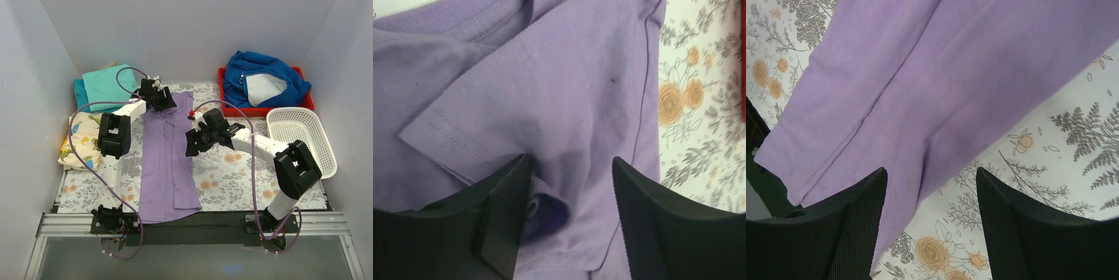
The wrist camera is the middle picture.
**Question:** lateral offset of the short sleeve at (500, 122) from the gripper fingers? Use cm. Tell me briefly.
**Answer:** Something like 3.7cm to the left.

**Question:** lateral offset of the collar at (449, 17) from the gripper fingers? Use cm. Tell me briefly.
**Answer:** Something like 6.4cm to the left.

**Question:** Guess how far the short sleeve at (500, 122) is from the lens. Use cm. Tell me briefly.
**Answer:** Maybe 13.6cm.

